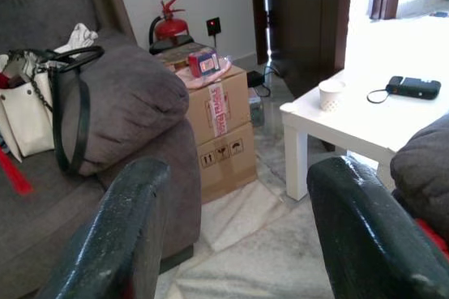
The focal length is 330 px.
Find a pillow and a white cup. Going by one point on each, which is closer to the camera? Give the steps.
Pillow: pixel (434, 168), depth ≈ 37.8 cm
White cup: pixel (331, 88), depth ≈ 84.3 cm
Compare the depths: 37.8 < 84.3
Closer to the camera: pillow
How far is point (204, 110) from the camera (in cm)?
96.2
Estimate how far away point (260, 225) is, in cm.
102.8
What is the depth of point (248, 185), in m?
1.173
